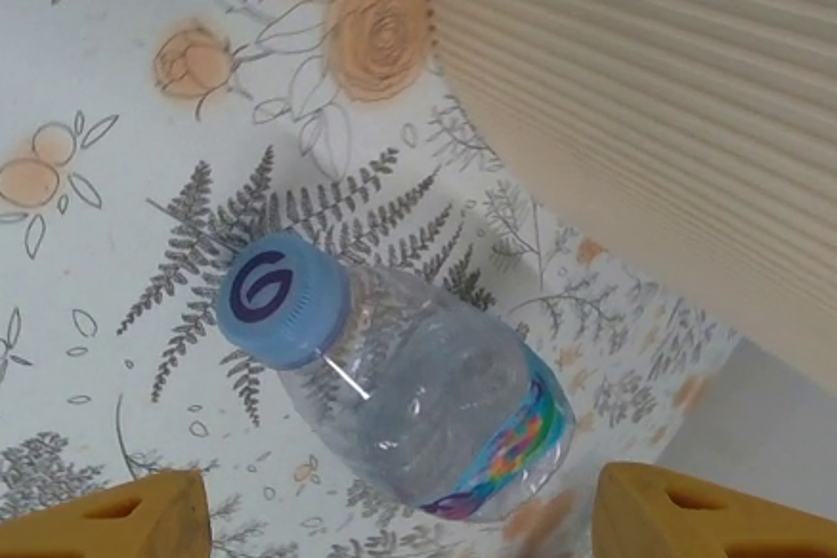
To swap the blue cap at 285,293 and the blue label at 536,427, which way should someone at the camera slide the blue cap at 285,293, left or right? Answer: right
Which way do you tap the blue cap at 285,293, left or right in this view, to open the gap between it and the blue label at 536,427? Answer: left
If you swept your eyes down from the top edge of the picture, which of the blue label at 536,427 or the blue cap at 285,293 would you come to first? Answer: the blue cap
